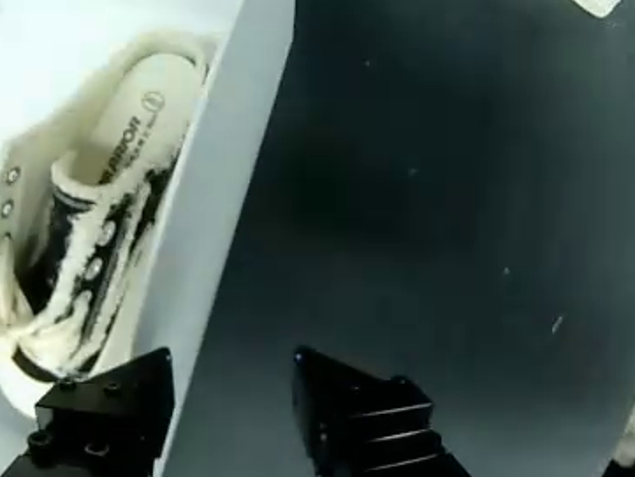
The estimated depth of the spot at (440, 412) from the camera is 24.2 centimetres.
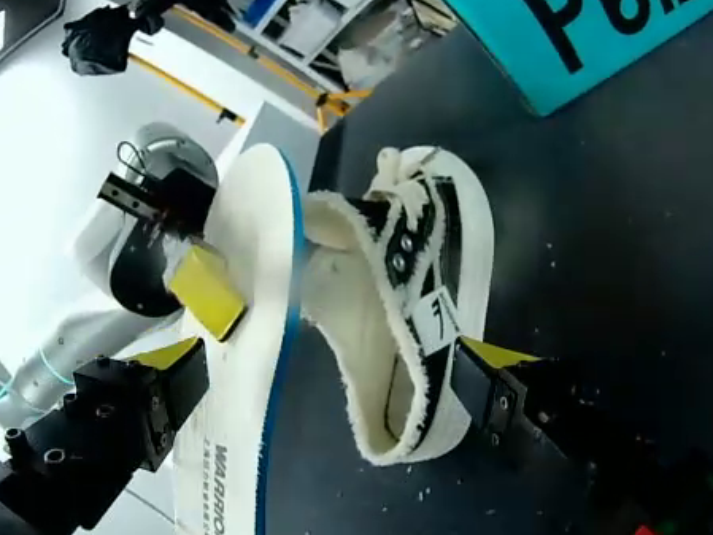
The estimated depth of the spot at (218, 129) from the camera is 185.4 centimetres.
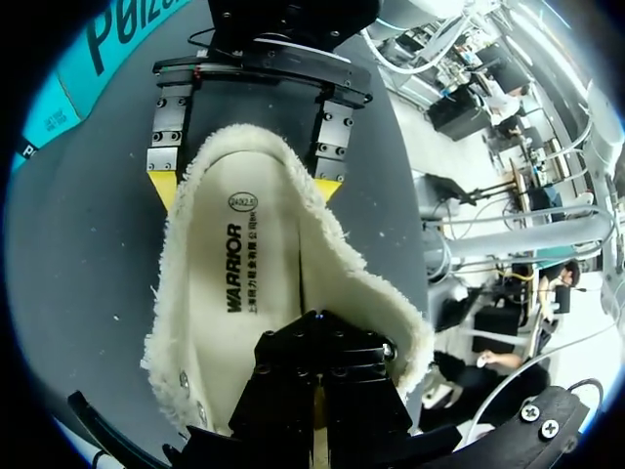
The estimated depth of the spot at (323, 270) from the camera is 10.4 centimetres.
